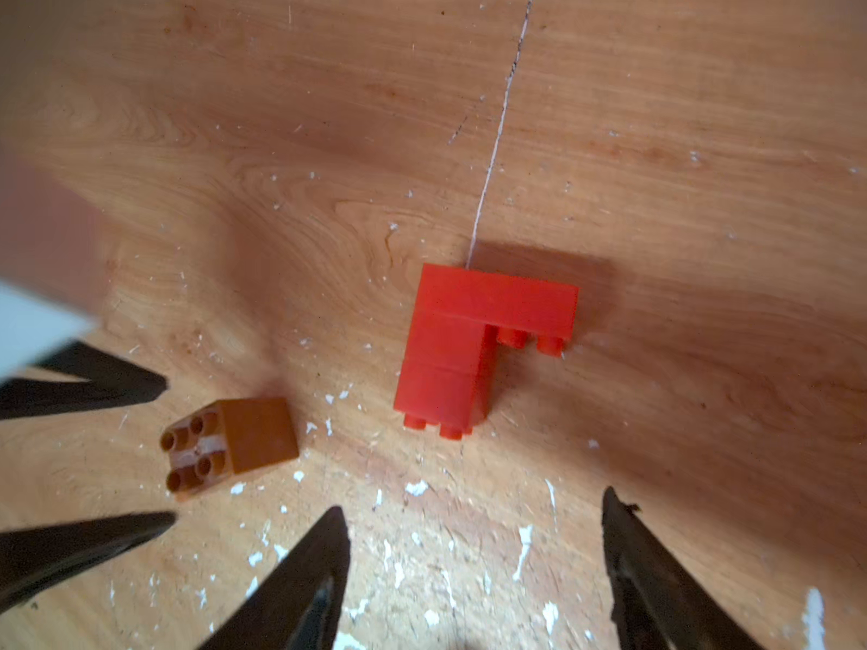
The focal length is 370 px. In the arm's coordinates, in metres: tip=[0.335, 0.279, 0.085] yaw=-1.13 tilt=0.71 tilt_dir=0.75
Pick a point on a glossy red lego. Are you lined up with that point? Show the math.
Glossy red lego: at (474, 308)
Where the gripper would land if lowered vertically: (517, 473)
Gap right in the picture: about -0.011 m
Gap up in the picture: about 0.063 m
Picture right, in the arm's axes = (cos(yaw), sin(yaw)) = (cos(-1.13), sin(-1.13)) = (0.427, -0.904)
Picture up, in the arm's axes = (-sin(yaw), cos(yaw)) = (0.904, 0.427)
Move = gap right * picture right + gap up * picture up = -0.011 * (0.427, -0.904) + 0.063 * (0.904, 0.427) = (0.052, 0.037) m
Goal = tip + move = (0.335, 0.279) + (0.052, 0.037) = (0.387, 0.316) m
Length of the move = sqrt(0.052^2 + 0.037^2) = 0.064 m
Lined up (within 0.02 m)? 0.064 >= 0.02, so no
